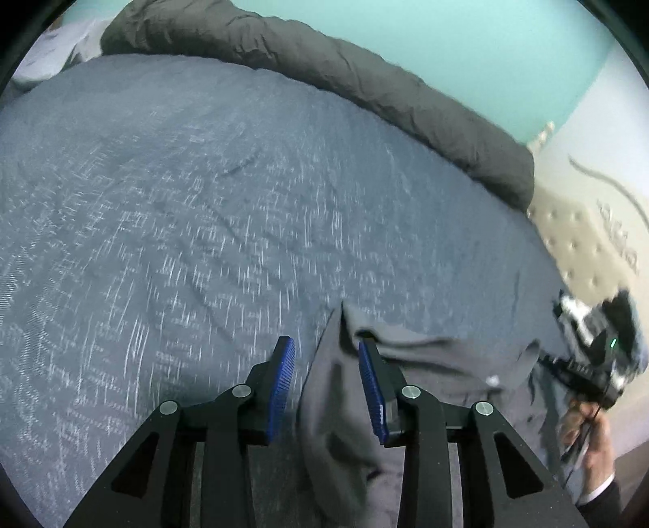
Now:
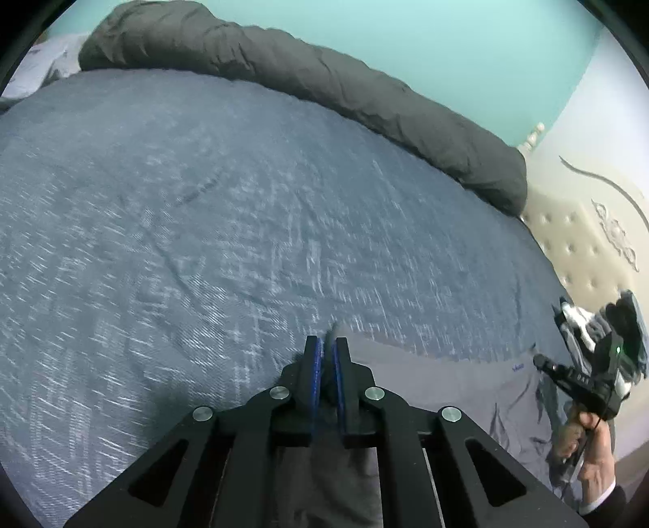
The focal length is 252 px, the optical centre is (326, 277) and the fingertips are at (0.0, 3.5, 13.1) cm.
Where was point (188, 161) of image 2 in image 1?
[227, 141]
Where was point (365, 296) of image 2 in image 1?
[378, 258]
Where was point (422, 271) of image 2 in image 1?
[427, 246]
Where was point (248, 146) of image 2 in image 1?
[278, 130]
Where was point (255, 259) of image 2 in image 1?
[291, 221]
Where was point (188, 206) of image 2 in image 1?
[232, 177]
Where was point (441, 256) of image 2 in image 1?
[446, 238]
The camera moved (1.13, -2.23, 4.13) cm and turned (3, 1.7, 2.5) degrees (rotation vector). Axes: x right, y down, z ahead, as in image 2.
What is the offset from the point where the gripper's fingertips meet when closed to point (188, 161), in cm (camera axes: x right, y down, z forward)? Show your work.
Same point in image 1: (227, 141)
Lens distortion: too large to triangulate
Depth ≈ 20.5 cm
Right of the camera ≈ -13.8 cm
Down from the camera ≈ -11.6 cm
Offset = (right, down, depth) - fingertips = (-13.8, -11.6, 20.5) - (0.0, 3.5, 13.1) = (-13.8, -15.1, 7.4) cm
Would the fingertips close on that exact spot? no
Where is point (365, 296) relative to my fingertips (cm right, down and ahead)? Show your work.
Same point in image 1: (378, 258)
Lens distortion: small
Corrected for the turn = (378, 258) rotated by (-3, -1.7, -2.5) degrees = (370, 269)
Parallax in y = 269 - 296 = -27 px
Pixels from centre = 269 - 277 = -8 px
Depth = (focal length × move down - pixels from centre × move ahead) / parallax = (252 × (-2.23) - (-8) × 4.13) / (-27) = (-561.96 - (-33.04)) / (-27) = -528.92 / (-27) = 19.6 cm
Right of the camera = (x - centre x) × depth / focal length = (365 - 326) × 19.6 / 252 = 3.0 cm
Down from the camera = (y - centre y) × depth / focal length = (296 - 277) × 19.6 / 252 = 1.5 cm
Offset = (right, down, depth) - fingertips = (3.0, 1.5, 19.6) - (0.0, 3.5, 13.1) = (3.0, -2.0, 6.5) cm
Would the fingertips close on that exact spot? no
